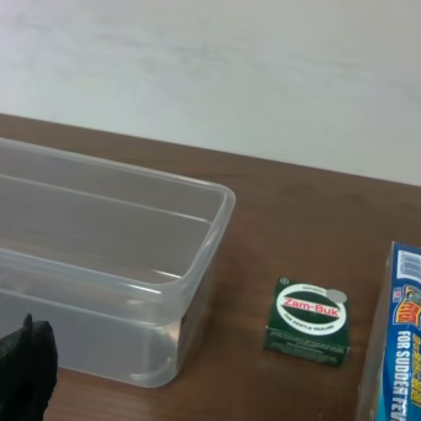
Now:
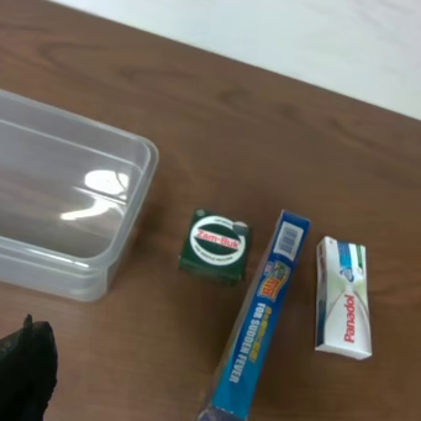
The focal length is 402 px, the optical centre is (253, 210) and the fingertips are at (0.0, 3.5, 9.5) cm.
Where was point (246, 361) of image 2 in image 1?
[407, 405]
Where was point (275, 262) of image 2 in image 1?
[405, 286]
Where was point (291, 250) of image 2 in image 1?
[420, 275]
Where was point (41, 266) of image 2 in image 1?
[91, 311]
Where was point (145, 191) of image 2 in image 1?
[223, 228]
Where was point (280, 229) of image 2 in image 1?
[397, 257]
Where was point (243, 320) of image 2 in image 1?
[383, 358]
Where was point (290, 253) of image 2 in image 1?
[420, 278]
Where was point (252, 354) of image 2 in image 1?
[415, 396]
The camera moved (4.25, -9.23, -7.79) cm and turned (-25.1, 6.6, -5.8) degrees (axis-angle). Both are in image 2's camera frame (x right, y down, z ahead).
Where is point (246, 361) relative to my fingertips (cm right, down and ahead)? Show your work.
Match in image 1: (407, 405)
Lens distortion: small
Corrected for the turn = (407, 405) rotated by (25.1, -6.6, 5.8) degrees = (333, 223)
Shift in y = 223 - 361 = -138 px
Pixels from centre = 223 - 210 = 13 px
Depth = (focal length * move down - pixels from centre * move ahead) / shift = (402 * (-9.23) - 13 * (-7.79)) / (-138) = (-3710.46 - (-101.27)) / (-138) = -3609.19 / (-138) = 26.2 cm
Right of the camera = (x - centre x) * depth / focal length = (246 - 253) * 26.2 / 402 = -0.5 cm
Down from the camera = (y - centre y) * depth / focal length = (361 - 210) * 26.2 / 402 = 9.8 cm
From the fingertips = (right, down, depth) - fingertips = (-0.5, 9.8, 26.2) - (0.0, 3.5, 9.5) = (-0.5, 6.3, 16.7) cm
Between the fingers? no
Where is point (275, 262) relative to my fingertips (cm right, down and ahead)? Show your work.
Match in image 1: (405, 286)
Lens distortion: small
Corrected for the turn = (405, 286) rotated by (25.1, -6.6, 5.8) degrees = (355, 120)
Shift in y = 120 - 262 = -142 px
Pixels from centre = 120 - 210 = -90 px
Depth = (focal length * move down - pixels from centre * move ahead) / shift = (402 * (-9.23) - (-90) * (-7.79)) / (-142) = (-3710.46 - 701.1) / (-142) = -4411.56 / (-142) = 31.1 cm
Right of the camera = (x - centre x) * depth / focal length = (275 - 253) * 31.1 / 402 = 1.7 cm
Down from the camera = (y - centre y) * depth / focal length = (262 - 210) * 31.1 / 402 = 4.0 cm
From the fingertips = (right, down, depth) - fingertips = (1.7, 4.0, 31.1) - (0.0, 3.5, 9.5) = (1.7, 0.5, 21.6) cm
Between the fingers? no
